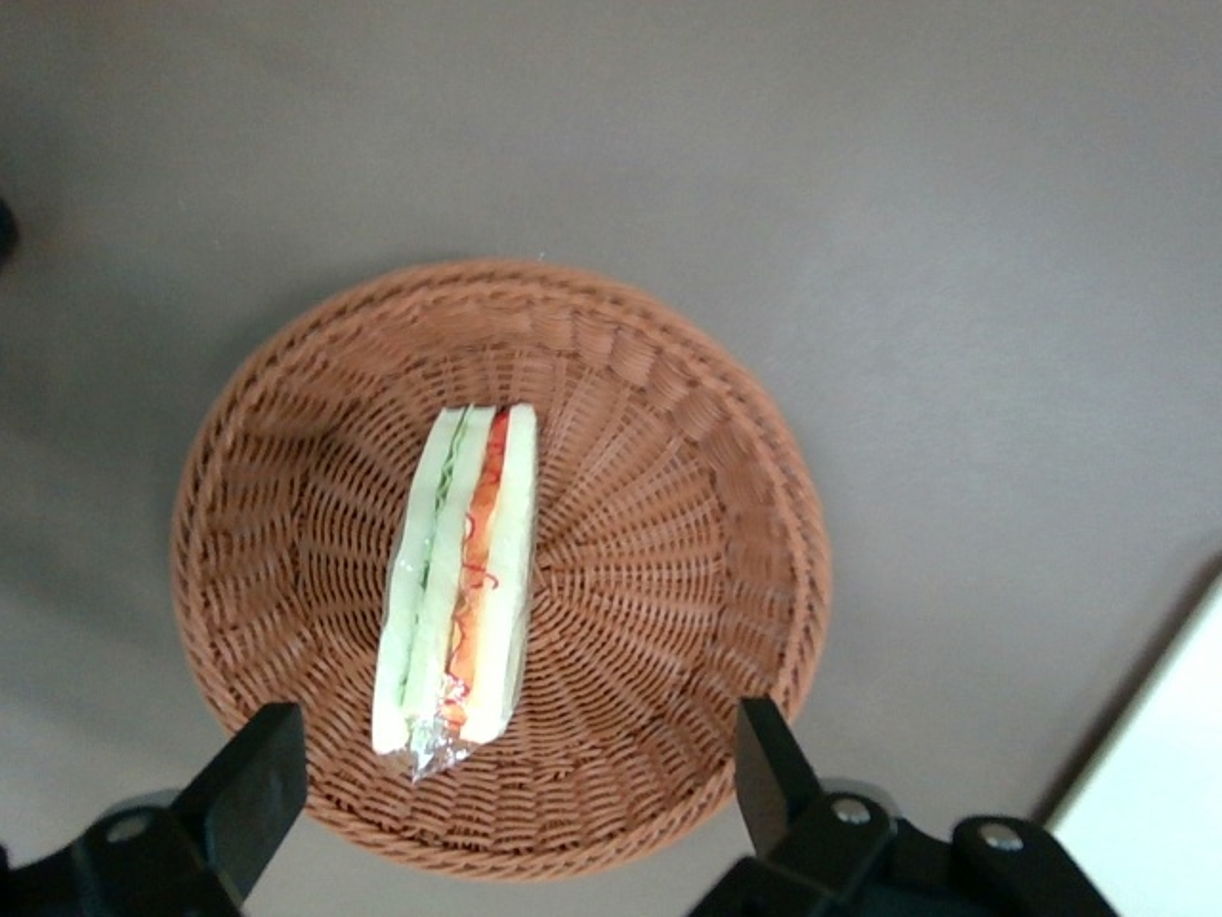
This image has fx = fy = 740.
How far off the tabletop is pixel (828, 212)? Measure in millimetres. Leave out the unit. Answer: 0
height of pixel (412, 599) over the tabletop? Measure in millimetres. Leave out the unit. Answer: 85
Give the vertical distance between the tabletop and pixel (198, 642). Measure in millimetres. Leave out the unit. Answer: 50
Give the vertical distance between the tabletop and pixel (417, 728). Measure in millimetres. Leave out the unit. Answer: 115
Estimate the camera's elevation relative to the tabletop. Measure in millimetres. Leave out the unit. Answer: 364
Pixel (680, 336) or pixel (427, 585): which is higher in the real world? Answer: pixel (427, 585)
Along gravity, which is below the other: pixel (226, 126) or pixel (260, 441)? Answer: pixel (226, 126)
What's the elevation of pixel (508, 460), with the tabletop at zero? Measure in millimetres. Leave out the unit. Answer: 45
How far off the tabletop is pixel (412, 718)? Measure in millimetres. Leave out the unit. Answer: 114
